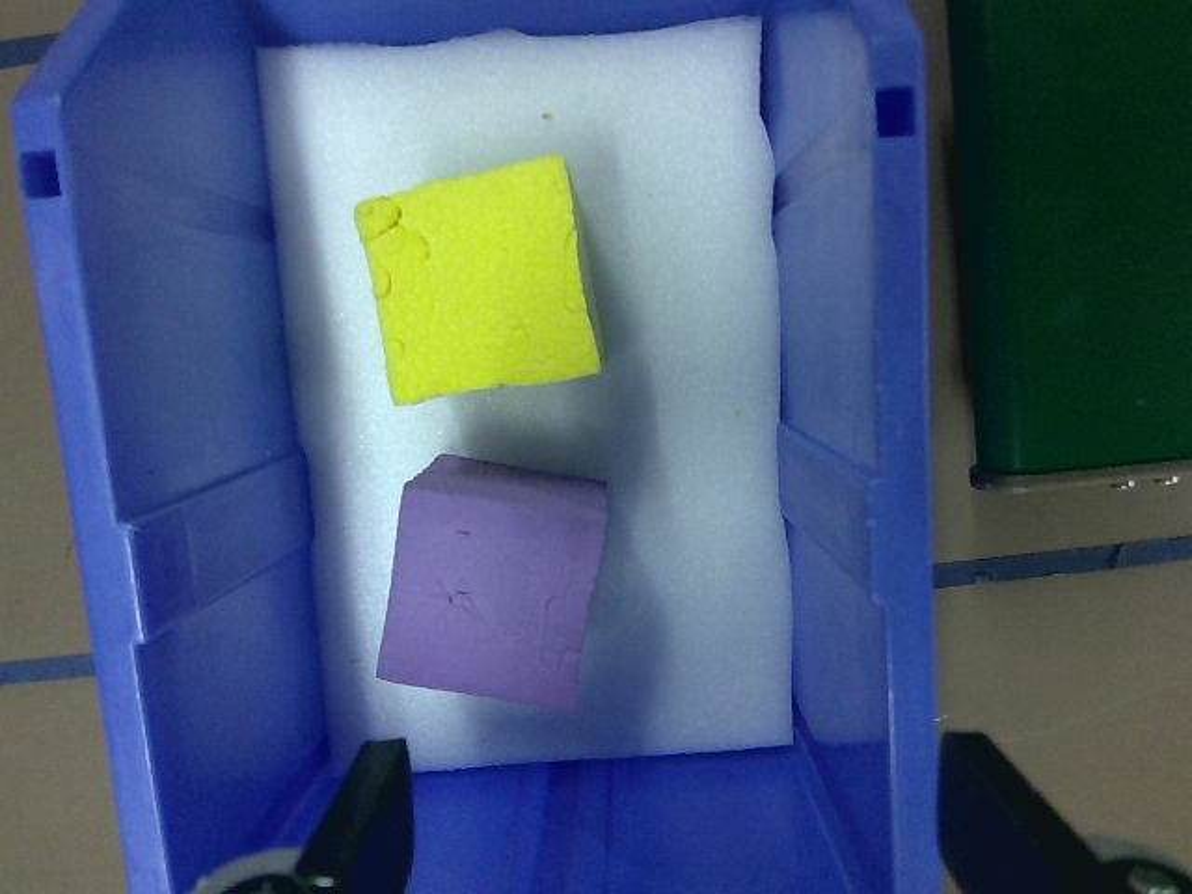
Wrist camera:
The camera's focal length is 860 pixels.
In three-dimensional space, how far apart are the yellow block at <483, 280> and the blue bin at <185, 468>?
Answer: About 3.7 in.
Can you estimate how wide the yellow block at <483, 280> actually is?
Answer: About 2.2 in.
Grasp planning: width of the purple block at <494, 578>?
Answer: About 2.2 in.
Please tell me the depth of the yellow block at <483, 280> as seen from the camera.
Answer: About 9.0 in.
